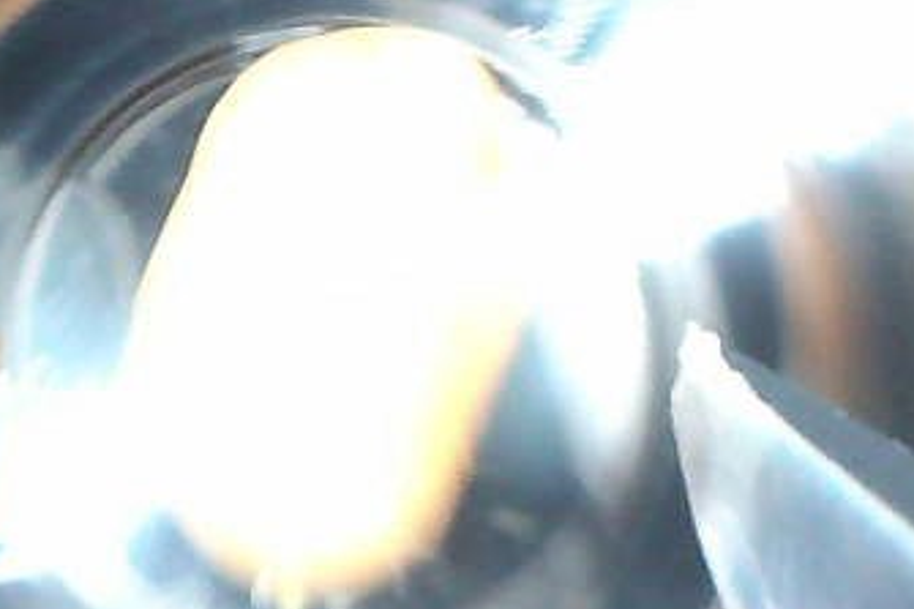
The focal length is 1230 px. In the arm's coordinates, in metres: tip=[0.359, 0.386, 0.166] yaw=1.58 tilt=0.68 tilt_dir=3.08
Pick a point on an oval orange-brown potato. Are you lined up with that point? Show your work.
Oval orange-brown potato: pixel (323, 290)
Where the gripper would land if lowered vertically: (320, 405)
Offset right in the picture ≈ 0.000 m
Offset up in the picture ≈ 0.017 m
Picture right, in the arm's axes = (cos(yaw), sin(yaw)) = (cos(1.58), sin(1.58)) = (-0.009, 1.000)
Picture up, in the arm's axes = (-sin(yaw), cos(yaw)) = (-1.000, -0.009)
Move = offset right × picture right + offset up × picture up = 0.000 × (-0.009, 1.000) + 0.017 × (-1.000, -0.009) = (-0.017, 0.000) m
Goal = tip + move = (0.359, 0.386) + (-0.017, 0.000) = (0.342, 0.386) m
Length of the move = √((-0.017)² + 0.000²) = 0.017 m
Lined up (within 0.02 m)? 0.017 < 0.02, so yes
